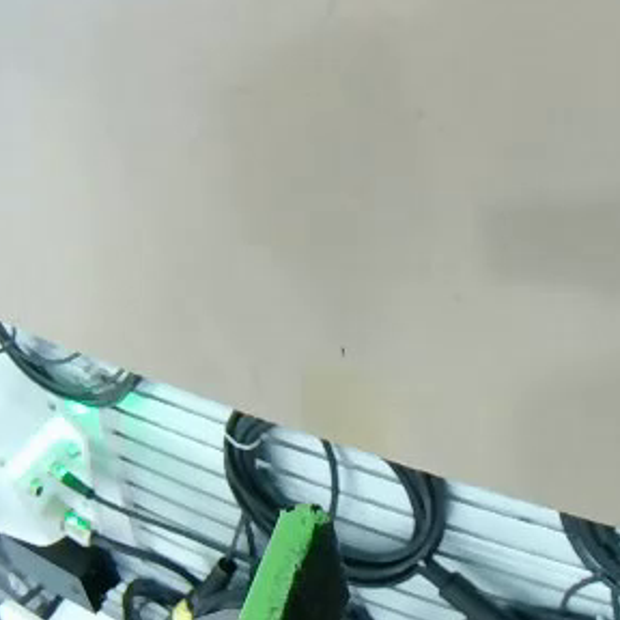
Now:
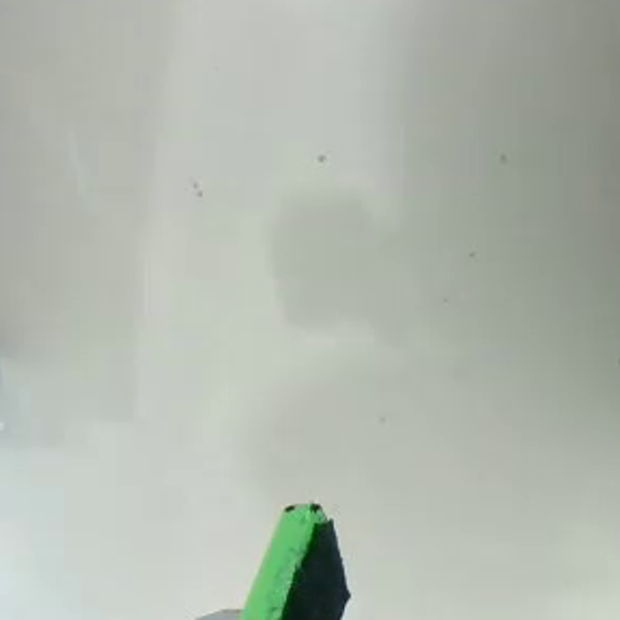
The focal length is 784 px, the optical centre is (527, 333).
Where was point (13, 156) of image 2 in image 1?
out of view
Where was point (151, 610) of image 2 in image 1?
[227, 40]
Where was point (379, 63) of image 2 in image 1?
out of view
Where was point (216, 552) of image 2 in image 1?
out of view
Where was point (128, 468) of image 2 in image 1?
out of view
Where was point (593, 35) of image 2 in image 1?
out of view
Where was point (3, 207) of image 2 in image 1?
out of view
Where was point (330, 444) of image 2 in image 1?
out of view
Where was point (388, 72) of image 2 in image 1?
out of view
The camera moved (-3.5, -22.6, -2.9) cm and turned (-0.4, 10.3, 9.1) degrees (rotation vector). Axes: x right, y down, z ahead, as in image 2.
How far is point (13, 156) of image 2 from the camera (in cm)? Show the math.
In image 1: out of view, so can't triangulate
Depth by eye ≈ 21.0 cm
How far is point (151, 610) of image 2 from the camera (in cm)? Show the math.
In image 1: (227, 40)
Lens distortion: too large to triangulate
Depth by eye ≈ 30.7 cm
